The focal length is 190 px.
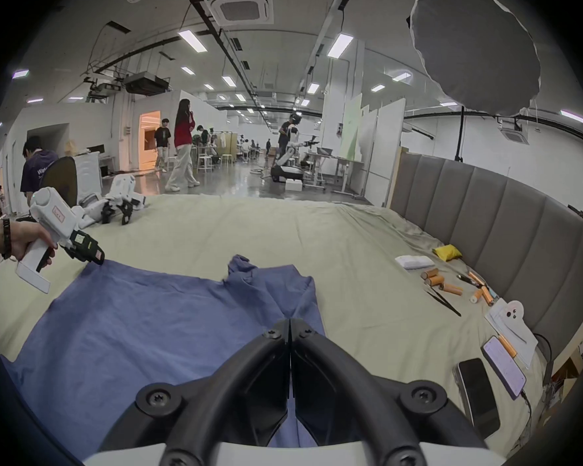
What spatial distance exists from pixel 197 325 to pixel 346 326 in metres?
0.238

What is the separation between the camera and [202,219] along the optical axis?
61.7 cm

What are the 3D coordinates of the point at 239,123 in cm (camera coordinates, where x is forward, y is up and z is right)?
(618.7, 413.8, -195.8)

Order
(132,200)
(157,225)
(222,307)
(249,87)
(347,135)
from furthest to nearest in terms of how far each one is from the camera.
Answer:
(249,87)
(347,135)
(132,200)
(157,225)
(222,307)

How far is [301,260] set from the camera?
44.9 cm

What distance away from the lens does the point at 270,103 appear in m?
6.177

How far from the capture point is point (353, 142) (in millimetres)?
3320

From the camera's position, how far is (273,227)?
0.611 m

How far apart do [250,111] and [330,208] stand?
23.555ft

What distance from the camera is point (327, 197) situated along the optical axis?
126.47 inches

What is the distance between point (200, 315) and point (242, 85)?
8230 mm

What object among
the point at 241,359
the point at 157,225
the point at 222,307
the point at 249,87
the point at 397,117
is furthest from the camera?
the point at 249,87

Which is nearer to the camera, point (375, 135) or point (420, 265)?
point (420, 265)

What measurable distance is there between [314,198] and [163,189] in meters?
2.855

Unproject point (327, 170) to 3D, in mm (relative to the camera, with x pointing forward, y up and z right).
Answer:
(4949, 1722, 980)

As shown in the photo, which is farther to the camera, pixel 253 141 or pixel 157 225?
pixel 253 141

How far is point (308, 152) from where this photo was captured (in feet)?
12.328

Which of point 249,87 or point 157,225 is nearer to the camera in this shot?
point 157,225

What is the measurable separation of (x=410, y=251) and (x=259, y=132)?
6915 millimetres

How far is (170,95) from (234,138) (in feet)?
10.095

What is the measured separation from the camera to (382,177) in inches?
102.11

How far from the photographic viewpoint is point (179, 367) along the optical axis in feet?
0.566

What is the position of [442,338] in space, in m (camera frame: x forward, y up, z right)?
(0.236, -0.195, 0.281)
